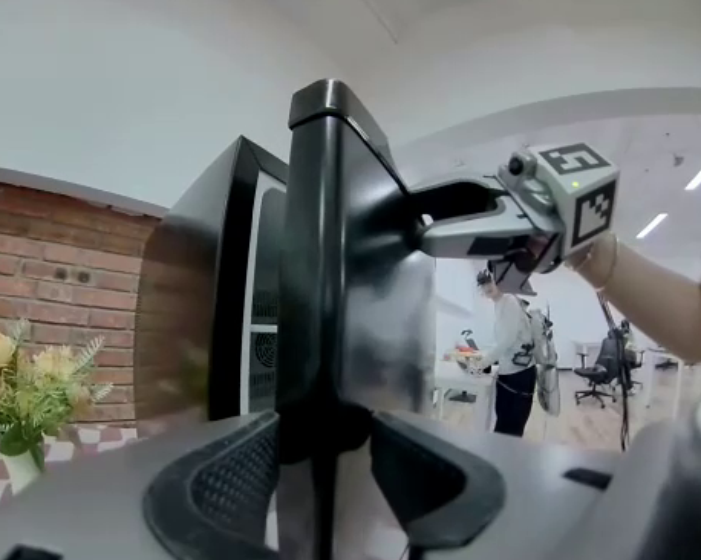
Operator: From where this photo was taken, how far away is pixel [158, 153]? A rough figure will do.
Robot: about 54 cm
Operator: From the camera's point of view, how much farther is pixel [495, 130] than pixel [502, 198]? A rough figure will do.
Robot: about 91 cm
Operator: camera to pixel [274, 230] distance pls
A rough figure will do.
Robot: about 17 cm
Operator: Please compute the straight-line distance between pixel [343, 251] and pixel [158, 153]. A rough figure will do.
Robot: about 84 cm
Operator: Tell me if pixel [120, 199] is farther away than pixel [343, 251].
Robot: yes
